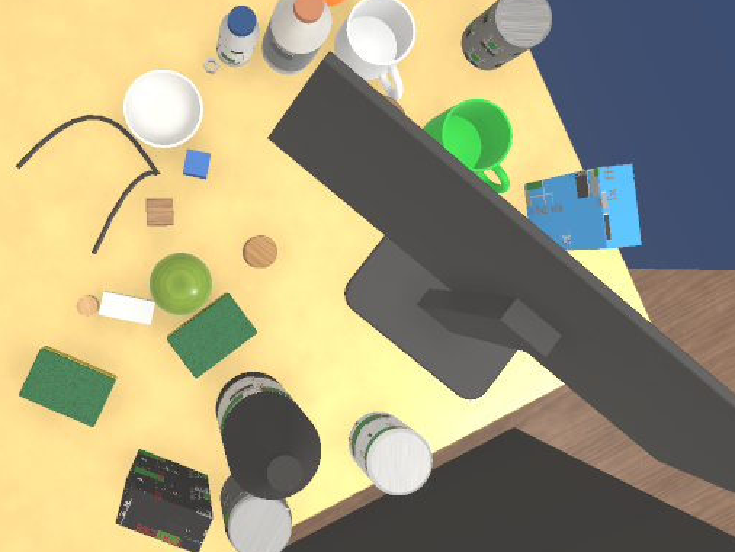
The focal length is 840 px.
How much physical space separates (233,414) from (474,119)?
1.548ft

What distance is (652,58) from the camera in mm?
1224

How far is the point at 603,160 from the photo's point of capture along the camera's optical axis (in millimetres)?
1475

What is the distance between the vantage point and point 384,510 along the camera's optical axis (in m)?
1.803

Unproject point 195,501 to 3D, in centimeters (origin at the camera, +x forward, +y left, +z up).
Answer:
(85.4, 17.6, -23.1)

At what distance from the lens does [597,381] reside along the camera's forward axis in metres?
0.859

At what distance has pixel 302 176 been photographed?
1010 mm

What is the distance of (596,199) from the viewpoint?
2.950 ft

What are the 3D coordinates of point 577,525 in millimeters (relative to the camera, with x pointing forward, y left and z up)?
(1409, -338, -404)

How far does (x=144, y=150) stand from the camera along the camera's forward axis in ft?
3.175

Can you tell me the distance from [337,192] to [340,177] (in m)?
0.073

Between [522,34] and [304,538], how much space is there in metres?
1.271

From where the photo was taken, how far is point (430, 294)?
1013 millimetres

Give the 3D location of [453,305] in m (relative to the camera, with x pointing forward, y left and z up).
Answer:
(0.909, -0.091, -0.031)

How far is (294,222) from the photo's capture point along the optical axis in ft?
3.308

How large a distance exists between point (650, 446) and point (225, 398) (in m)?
0.476

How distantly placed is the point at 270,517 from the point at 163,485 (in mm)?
117
